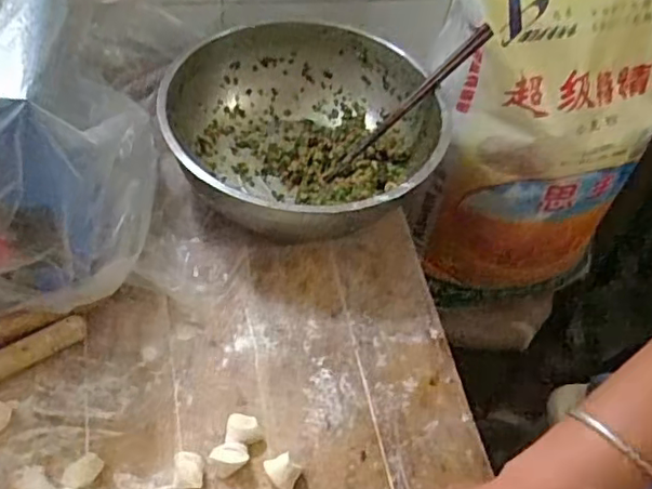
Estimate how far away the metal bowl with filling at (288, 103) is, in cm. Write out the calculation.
Edges: (158, 127), (447, 127)
True size: about 32.6 cm
Size in the image = 447 - 158 = 289 px
Focal length: about 650 px
Distance from the camera = focal length * true size / size in the image = 650 * 32.6 / 289 = 73.3 cm
